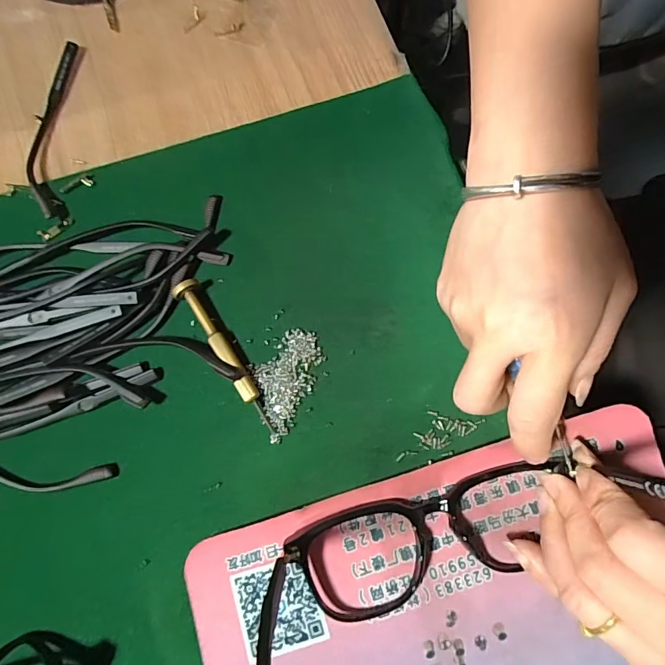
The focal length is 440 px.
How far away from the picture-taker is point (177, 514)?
0.224 meters

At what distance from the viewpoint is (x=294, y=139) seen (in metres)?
0.278

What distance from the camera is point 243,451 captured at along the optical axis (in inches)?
9.12

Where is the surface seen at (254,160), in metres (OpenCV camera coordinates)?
(-0.049, -0.107, 0.274)

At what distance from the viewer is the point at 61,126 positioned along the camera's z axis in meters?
0.286

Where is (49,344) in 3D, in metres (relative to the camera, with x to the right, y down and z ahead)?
(-0.154, 0.006, 0.239)

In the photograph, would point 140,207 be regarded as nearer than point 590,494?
No

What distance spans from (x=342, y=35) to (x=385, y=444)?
0.270m

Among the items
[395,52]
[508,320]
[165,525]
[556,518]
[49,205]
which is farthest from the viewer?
[395,52]

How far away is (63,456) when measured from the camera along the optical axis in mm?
233

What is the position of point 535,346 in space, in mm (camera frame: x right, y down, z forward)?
(79, 5, 171)

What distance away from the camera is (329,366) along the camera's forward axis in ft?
0.787

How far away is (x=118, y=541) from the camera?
0.222 m

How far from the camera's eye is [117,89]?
0.957ft

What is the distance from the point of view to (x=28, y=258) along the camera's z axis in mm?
254

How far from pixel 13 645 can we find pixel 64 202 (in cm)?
23.8

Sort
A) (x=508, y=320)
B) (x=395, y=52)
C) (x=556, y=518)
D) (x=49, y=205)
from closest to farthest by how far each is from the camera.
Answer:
(x=508, y=320) < (x=556, y=518) < (x=49, y=205) < (x=395, y=52)

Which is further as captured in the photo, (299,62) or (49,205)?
(299,62)

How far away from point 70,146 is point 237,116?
0.108 metres

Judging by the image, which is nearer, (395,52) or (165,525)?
(165,525)

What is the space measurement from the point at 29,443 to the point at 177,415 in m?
0.078

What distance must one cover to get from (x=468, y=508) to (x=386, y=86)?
25.6 cm

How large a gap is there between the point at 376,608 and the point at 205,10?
0.385m
